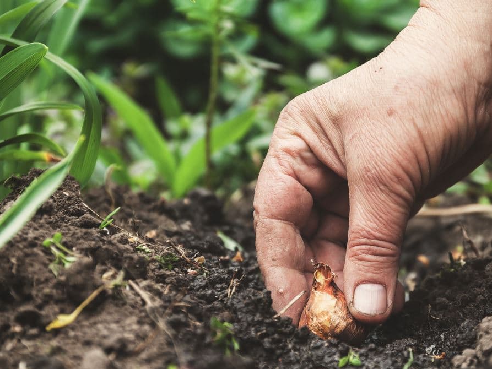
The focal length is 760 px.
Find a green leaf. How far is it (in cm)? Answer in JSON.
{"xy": [138, 126], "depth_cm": 48.0}
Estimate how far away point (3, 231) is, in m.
0.260
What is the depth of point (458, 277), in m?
0.354
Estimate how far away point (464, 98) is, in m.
0.322
